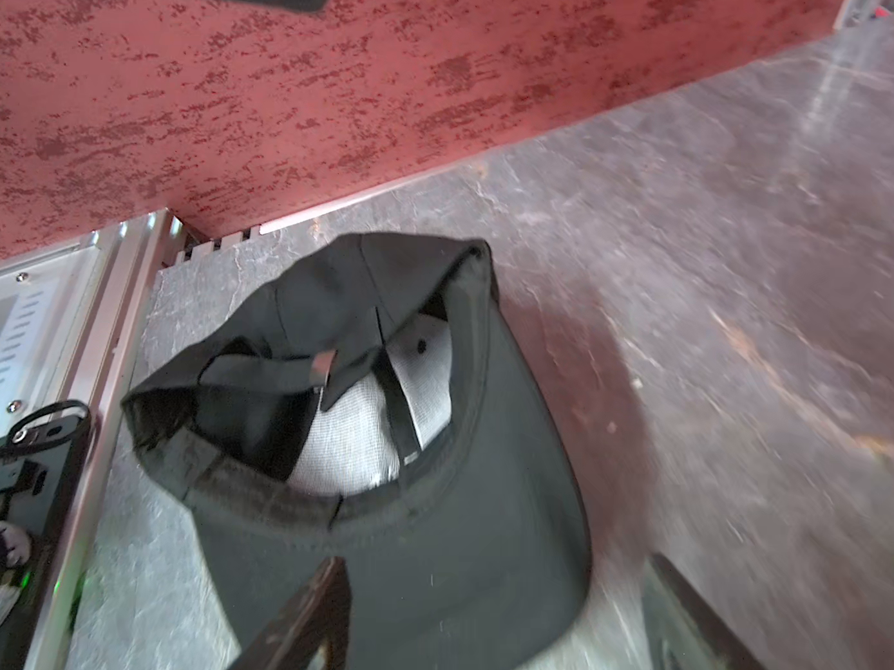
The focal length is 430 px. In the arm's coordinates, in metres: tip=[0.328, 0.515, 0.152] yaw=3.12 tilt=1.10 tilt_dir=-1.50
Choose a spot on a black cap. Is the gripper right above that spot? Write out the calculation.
Black cap: pixel (417, 561)
Spot straight below the gripper: (540, 631)
Error right in the picture ≈ -0.056 m
Error up in the picture ≈ 0.026 m
Picture right, in the arm's axes = (cos(yaw), sin(yaw)) = (cos(3.12), sin(3.12)) = (-1.000, 0.022)
Picture up, in the arm's axes = (-sin(yaw), cos(yaw)) = (-0.022, -1.000)
Move = error right · picture right + error up · picture up = -0.056 · (-1.000, 0.022) + 0.026 · (-0.022, -1.000) = (0.055, -0.027) m
Target = tip + move = (0.328, 0.515) + (0.055, -0.027) = (0.383, 0.488) m
Length of the move = √(0.055² + (-0.027)²) = 0.061 m
Lined up (within 0.02 m)? 0.061 ≥ 0.02, so no
